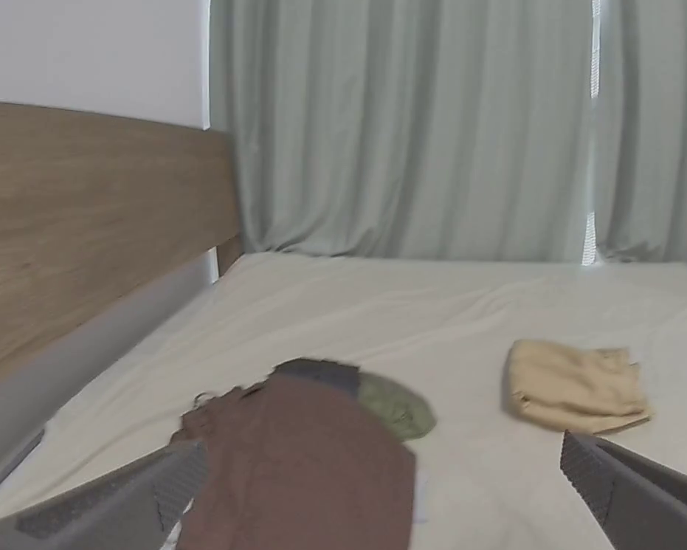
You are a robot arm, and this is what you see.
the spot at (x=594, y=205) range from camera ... 137.5 centimetres
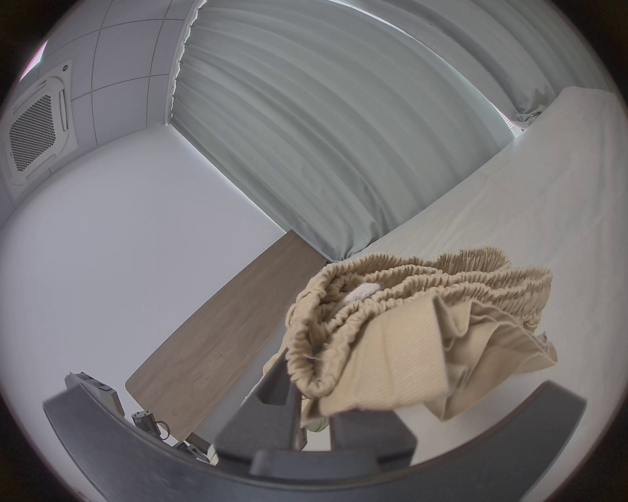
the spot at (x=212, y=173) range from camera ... 135.4 centimetres
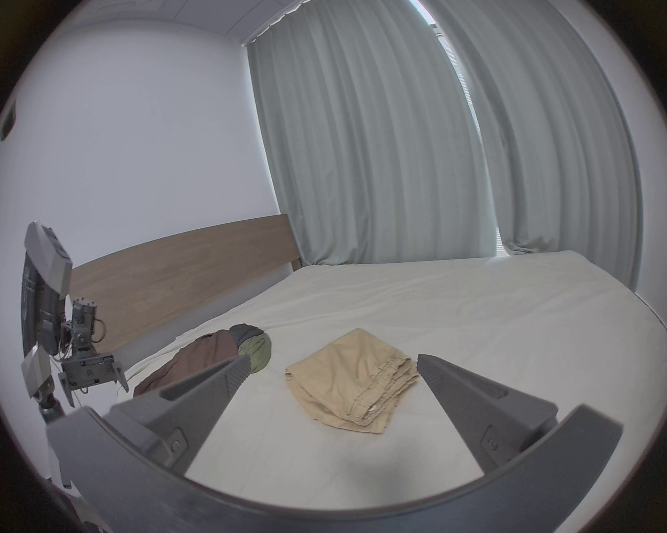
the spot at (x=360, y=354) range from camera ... 38.9 centimetres
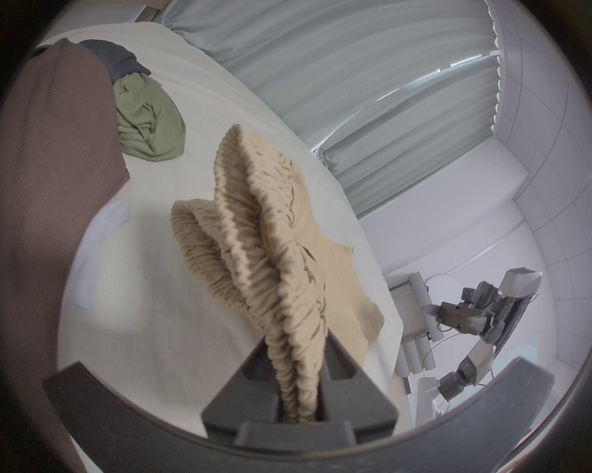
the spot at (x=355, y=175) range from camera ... 160.4 centimetres
